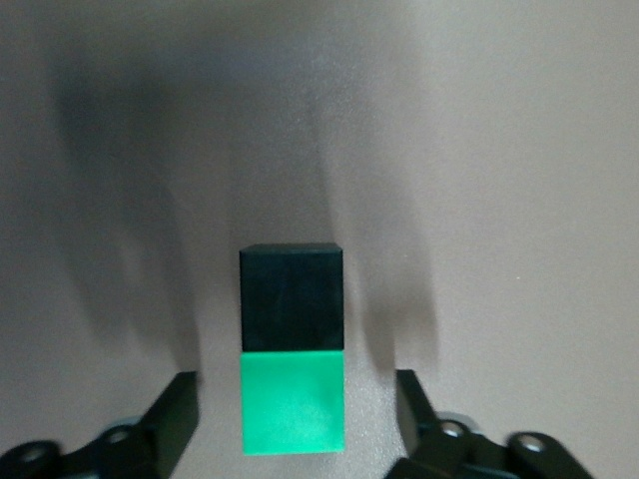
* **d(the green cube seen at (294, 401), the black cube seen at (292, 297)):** 34 millimetres.
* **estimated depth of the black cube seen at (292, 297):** 122 millimetres.
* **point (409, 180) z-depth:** 164 millimetres.
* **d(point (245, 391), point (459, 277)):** 99 millimetres.
